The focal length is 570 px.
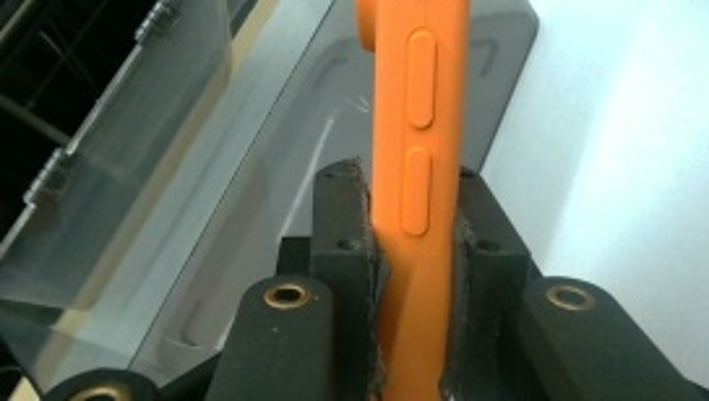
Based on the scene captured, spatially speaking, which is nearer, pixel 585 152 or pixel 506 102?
pixel 585 152

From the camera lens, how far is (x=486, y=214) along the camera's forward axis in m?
0.091

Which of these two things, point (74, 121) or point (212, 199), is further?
point (74, 121)

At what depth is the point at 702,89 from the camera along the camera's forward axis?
0.631ft

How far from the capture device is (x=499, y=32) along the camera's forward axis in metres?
0.244

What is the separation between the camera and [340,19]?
174 millimetres

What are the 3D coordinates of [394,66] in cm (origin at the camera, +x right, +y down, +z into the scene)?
(0.6, -1.9, 7.9)

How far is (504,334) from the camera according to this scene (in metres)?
0.082

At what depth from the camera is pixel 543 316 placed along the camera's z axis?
0.071m

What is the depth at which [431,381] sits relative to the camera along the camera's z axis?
88mm

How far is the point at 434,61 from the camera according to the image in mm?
78

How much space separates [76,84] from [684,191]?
5.592 ft

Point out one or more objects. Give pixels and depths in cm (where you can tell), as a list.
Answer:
- phone (415, 16): 7.7 cm
- box (181, 144)

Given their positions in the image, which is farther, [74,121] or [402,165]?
[74,121]

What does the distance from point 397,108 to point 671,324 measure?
0.422 ft

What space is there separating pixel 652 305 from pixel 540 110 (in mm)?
93

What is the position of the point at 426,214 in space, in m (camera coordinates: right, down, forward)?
(0.010, 0.002, 0.083)

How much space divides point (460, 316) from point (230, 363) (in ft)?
0.120
